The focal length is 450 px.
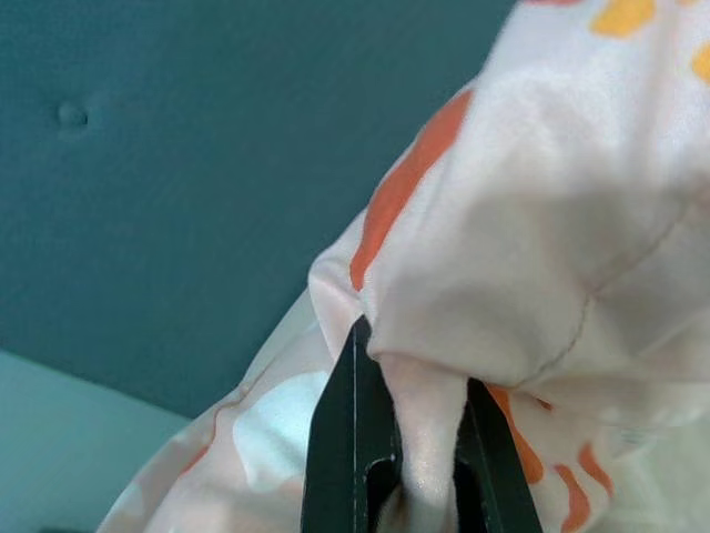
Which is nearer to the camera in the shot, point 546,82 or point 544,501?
point 546,82

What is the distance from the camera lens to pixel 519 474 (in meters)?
0.07

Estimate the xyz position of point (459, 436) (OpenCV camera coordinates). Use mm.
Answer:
(16, 27, 68)

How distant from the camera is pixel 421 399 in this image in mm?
68

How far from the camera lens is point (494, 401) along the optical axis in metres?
0.07

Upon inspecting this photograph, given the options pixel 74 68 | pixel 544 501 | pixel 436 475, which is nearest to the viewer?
pixel 436 475

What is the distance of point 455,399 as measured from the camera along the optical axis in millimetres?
69

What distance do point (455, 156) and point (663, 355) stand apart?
0.06m

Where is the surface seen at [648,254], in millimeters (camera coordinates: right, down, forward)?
(48, -1, 74)

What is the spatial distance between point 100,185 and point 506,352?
1.501 ft

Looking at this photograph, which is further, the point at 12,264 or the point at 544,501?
the point at 12,264

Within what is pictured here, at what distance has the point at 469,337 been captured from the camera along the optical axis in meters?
0.07

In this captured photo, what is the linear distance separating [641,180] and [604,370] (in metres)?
0.04

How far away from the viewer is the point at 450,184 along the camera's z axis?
7.0cm

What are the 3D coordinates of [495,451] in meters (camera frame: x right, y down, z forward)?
(0.021, 0.029, 0.069)

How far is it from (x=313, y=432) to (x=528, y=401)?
0.04 meters

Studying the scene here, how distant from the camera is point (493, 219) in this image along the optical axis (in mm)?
69

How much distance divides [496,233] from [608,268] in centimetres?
2.3

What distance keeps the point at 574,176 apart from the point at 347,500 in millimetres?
58

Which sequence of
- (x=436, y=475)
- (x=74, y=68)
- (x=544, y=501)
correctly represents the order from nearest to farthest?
(x=436, y=475) → (x=544, y=501) → (x=74, y=68)

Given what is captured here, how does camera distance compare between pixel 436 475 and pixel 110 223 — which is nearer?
pixel 436 475

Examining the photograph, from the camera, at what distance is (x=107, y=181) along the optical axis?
434 mm

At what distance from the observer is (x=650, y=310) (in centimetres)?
8.0
